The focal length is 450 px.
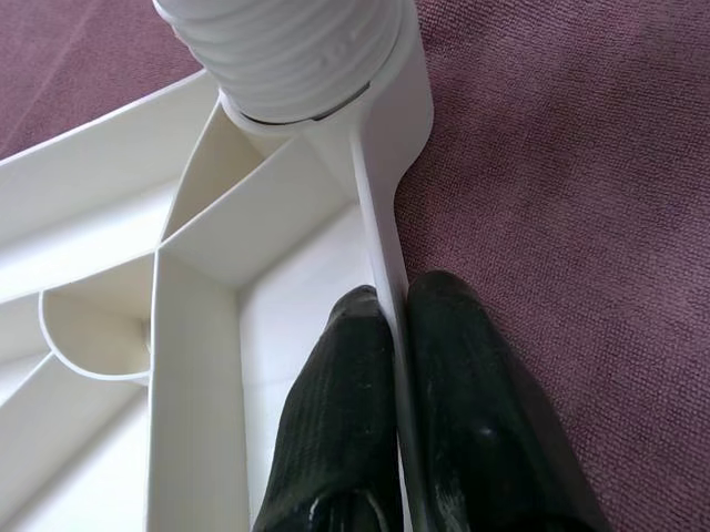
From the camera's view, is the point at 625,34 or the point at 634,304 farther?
the point at 625,34

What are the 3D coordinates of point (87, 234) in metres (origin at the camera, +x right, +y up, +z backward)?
(-0.120, 0.014, -0.197)

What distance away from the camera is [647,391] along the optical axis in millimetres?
94

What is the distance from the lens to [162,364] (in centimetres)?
11.4

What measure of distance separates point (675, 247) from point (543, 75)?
0.204 ft

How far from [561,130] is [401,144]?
0.05 m

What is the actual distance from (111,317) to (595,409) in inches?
5.55

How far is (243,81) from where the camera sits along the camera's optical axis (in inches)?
3.99

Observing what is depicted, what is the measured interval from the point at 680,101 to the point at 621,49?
0.02 m

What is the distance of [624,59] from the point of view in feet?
0.41

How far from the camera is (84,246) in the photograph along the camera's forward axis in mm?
194

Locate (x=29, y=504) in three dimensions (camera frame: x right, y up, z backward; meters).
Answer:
(-0.112, -0.082, -0.153)

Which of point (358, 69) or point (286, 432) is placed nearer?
point (286, 432)

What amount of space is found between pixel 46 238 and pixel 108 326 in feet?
0.31

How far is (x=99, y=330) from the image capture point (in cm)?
14.1

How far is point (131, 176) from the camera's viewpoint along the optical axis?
7.37 inches

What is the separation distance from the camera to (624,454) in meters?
0.09

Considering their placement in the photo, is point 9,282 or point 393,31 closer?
point 393,31

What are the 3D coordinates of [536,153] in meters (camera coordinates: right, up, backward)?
(0.049, 0.031, -0.124)

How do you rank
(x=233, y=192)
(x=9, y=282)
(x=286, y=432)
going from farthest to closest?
(x=9, y=282) → (x=233, y=192) → (x=286, y=432)

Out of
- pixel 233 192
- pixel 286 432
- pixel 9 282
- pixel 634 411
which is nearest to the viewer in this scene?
pixel 286 432

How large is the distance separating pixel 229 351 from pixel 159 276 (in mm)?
30

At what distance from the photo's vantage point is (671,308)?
9.9cm
